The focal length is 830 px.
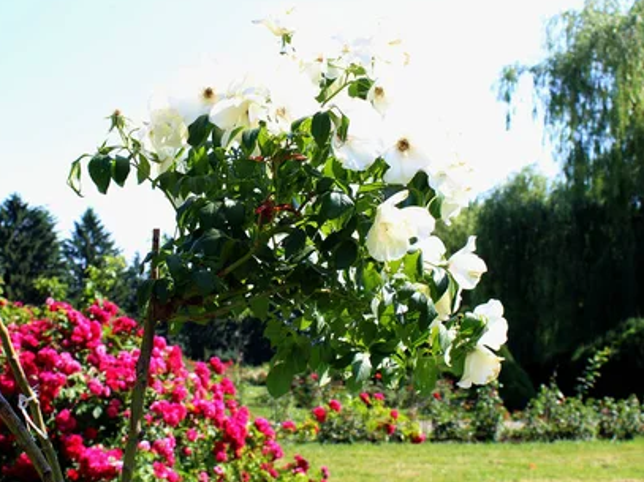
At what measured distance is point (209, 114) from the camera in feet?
4.19

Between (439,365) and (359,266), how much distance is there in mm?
222

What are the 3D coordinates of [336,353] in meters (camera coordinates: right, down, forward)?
(0.03, 0.20, 1.48)

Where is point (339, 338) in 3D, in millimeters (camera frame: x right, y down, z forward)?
(32, 180, 1523)

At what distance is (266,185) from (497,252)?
567 inches

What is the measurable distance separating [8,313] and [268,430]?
1.88 meters

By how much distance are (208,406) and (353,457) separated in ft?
12.3

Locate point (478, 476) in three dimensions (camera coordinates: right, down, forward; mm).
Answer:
(1298, 1956, 6903)

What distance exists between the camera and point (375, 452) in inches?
335

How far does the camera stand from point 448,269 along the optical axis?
1340 millimetres

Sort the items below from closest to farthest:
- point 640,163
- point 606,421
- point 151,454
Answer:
point 151,454 < point 606,421 < point 640,163

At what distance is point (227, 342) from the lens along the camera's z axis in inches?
1513

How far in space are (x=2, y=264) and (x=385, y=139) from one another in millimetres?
38042

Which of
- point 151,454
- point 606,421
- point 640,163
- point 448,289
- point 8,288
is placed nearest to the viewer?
point 448,289

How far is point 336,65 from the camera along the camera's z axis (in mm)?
1361

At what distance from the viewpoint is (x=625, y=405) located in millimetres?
10588

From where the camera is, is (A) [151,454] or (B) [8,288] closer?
(A) [151,454]

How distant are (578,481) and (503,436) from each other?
11.8ft

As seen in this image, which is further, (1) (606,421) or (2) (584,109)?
(2) (584,109)

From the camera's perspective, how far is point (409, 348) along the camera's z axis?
4.64 feet

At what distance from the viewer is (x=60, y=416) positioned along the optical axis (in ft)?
13.4

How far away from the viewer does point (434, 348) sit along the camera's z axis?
136cm

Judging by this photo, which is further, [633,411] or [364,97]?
[633,411]
